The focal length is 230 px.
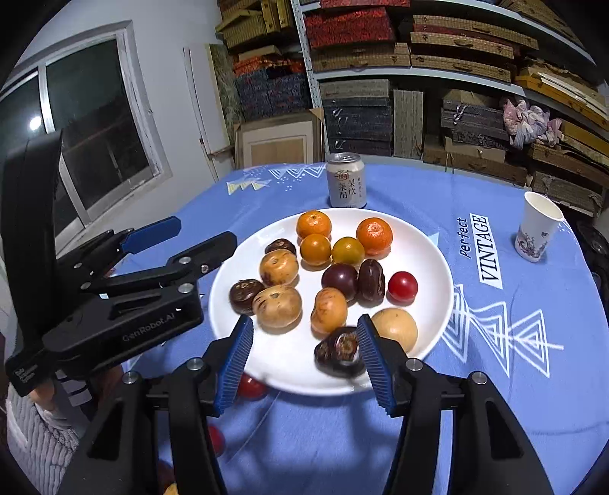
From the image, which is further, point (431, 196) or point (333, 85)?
point (333, 85)

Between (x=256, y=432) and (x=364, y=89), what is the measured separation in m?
1.404

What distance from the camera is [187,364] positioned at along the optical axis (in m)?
0.072

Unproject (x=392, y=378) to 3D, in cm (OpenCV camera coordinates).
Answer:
(3.0, 4.1, 7.0)

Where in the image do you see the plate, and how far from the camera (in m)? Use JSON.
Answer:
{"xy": [289, 361], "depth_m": 0.199}

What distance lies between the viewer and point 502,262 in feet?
0.789

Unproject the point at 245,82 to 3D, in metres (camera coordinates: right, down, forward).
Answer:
(-0.427, -1.255, 1.265)

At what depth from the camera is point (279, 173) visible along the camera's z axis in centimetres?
58.5

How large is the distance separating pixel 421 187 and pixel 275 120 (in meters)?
1.192

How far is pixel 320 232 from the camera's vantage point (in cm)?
29.8

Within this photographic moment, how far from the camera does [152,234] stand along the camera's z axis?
163 mm

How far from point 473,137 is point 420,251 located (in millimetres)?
1114

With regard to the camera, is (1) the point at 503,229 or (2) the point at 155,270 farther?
(1) the point at 503,229

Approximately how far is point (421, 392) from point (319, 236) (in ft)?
0.763

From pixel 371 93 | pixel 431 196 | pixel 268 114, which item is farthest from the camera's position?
pixel 268 114

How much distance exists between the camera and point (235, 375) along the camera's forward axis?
0.270 feet

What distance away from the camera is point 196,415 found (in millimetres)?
51

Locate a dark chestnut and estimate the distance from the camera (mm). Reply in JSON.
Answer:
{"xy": [340, 352], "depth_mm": 172}

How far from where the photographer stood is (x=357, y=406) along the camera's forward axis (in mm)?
165
